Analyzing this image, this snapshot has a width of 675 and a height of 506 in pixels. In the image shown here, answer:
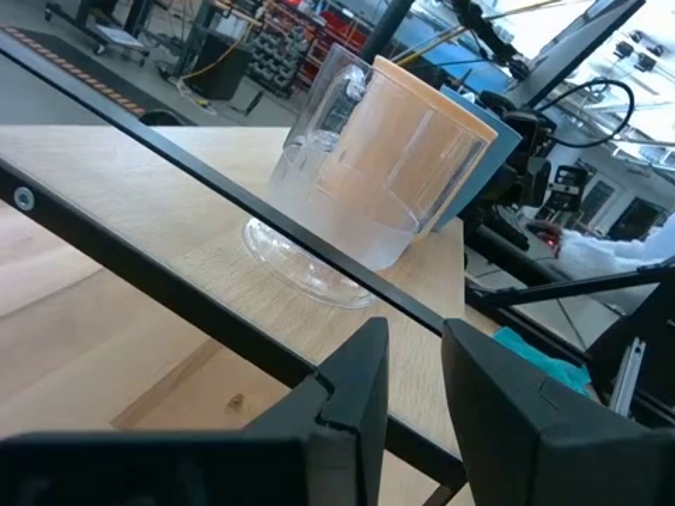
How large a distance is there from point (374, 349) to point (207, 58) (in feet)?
12.44

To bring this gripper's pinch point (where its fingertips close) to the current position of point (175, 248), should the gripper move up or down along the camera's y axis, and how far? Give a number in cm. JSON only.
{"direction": "up", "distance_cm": 2.2}

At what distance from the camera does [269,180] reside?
0.27 m

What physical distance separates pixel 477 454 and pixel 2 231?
0.35 m

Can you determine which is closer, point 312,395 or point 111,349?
point 312,395

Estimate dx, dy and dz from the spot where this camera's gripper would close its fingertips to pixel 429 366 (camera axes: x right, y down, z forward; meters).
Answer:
(0.016, 0.023, 0.065)

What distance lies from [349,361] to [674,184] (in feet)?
14.47

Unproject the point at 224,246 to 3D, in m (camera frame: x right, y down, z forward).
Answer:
(-0.041, -0.002, 0.173)

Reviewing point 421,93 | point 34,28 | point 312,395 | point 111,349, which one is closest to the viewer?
point 312,395

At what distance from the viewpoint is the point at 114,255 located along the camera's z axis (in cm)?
14.8

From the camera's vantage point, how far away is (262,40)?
3.68 m

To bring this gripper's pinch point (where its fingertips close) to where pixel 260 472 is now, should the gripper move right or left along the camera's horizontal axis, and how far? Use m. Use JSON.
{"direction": "left", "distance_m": 0.025}

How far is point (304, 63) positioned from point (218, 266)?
12.790 ft

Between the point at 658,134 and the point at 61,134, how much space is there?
4.30 m

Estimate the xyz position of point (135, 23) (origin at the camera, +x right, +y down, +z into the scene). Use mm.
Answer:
(-1419, -1626, 3343)

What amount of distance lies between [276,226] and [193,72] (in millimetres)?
3588

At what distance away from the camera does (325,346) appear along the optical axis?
154mm

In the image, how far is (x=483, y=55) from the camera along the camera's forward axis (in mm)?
1070

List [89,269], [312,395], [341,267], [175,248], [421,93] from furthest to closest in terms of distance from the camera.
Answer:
1. [89,269]
2. [421,93]
3. [175,248]
4. [341,267]
5. [312,395]

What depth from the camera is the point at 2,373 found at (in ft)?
0.81

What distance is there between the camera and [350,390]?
69 millimetres

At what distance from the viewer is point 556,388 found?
66 millimetres

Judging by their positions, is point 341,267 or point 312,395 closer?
point 312,395

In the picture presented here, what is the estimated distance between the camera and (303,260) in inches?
7.22

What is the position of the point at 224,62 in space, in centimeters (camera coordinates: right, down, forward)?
(-81.2, -138.0, 338.1)

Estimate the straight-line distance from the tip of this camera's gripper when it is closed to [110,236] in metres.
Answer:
0.10

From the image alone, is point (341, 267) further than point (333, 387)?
Yes
